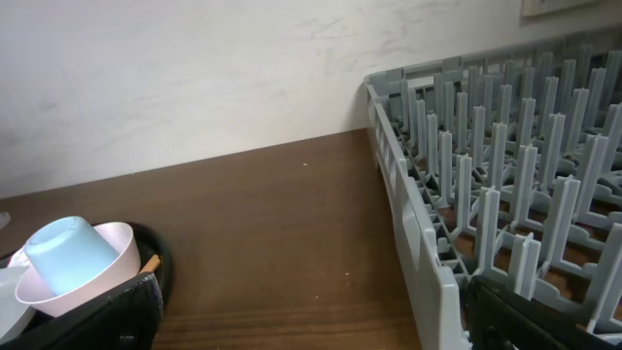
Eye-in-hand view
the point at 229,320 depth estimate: 11.6 in
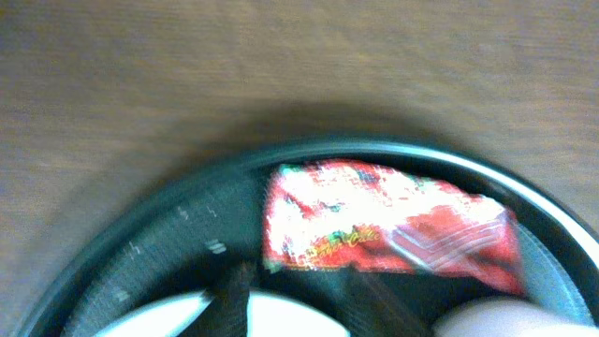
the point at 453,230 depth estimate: 6.2 in
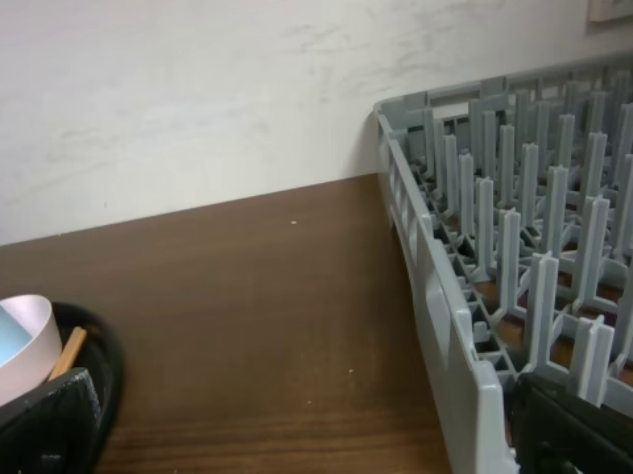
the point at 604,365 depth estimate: 8.5 in
